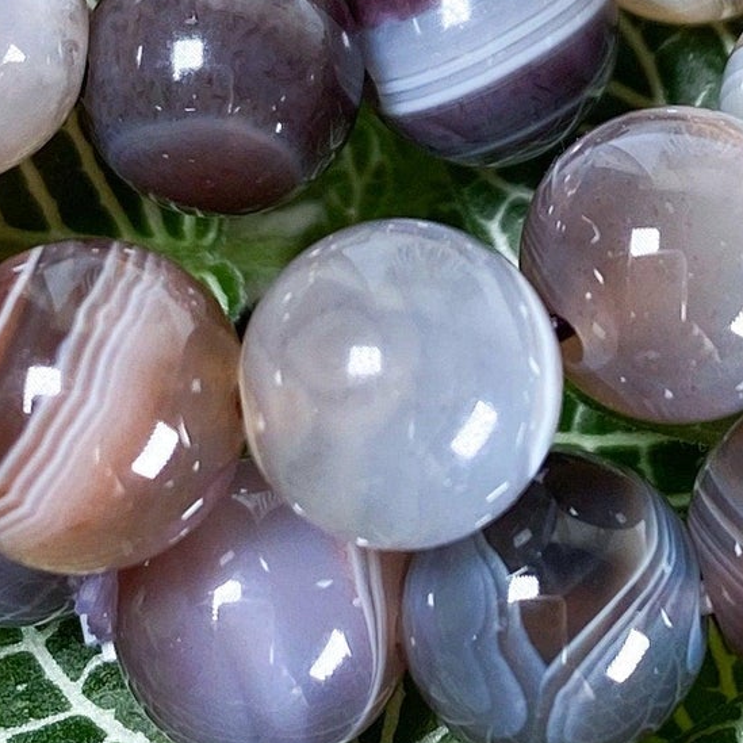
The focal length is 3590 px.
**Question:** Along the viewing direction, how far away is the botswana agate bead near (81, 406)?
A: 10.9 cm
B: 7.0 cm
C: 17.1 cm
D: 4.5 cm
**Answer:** A

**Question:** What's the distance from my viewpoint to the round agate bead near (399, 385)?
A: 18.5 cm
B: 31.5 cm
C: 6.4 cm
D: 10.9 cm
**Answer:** D

